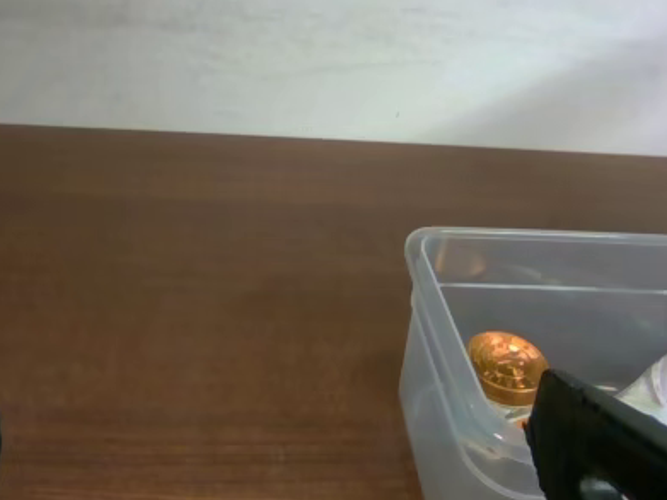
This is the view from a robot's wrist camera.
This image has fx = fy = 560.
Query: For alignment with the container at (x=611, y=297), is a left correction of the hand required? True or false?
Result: false
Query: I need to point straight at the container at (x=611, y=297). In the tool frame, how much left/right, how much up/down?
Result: right by 180 millimetres and down by 97 millimetres
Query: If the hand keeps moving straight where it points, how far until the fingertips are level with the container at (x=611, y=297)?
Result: around 168 millimetres
